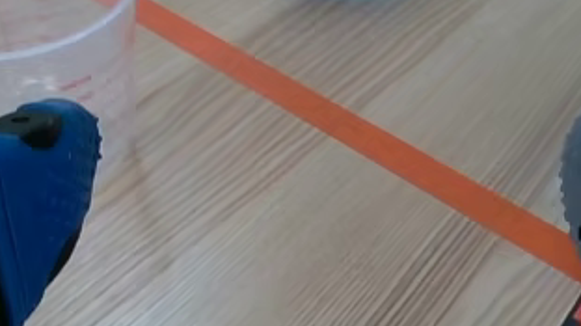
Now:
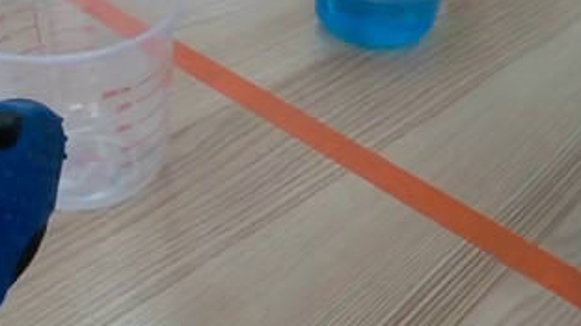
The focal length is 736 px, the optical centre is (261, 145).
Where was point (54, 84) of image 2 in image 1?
[8, 83]
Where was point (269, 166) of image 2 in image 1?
[243, 136]
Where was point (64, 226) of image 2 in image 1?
hidden
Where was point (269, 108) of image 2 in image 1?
[239, 67]
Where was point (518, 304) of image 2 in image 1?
[510, 280]
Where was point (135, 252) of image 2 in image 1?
[108, 245]
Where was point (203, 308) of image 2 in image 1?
[186, 305]
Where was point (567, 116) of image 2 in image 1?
[549, 60]
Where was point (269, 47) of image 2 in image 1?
out of view
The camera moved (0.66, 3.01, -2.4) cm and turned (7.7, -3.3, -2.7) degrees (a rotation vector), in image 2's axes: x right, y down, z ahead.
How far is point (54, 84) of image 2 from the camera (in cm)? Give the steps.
Same point in image 1: (8, 83)
Lens distortion: small
Without the rotation = (8, 83) rotated by (-7.7, 3.3, 2.7) degrees = (56, 172)
Parallax in y = 172 - 84 = 88 px
Pixels from centre = 172 - 145 = 27 px
Depth = (focal length · move down - pixels from centre · move ahead) / parallax = (736 · 3.01 - 27 · (-2.4)) / 88 = (2215.36 - (-64.8)) / 88 = 2280.16 / 88 = 25.9 cm
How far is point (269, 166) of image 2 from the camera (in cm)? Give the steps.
Same point in image 1: (243, 136)
Lens distortion: small
Without the rotation = (243, 136) rotated by (-7.7, 3.3, 2.7) degrees = (284, 236)
Parallax in y = 236 - 166 = 70 px
Pixels from centre = 236 - 145 = 91 px
Depth = (focal length · move down - pixels from centre · move ahead) / parallax = (736 · 3.01 - 91 · (-2.4)) / 70 = (2215.36 - (-218.4)) / 70 = 2433.76 / 70 = 34.8 cm
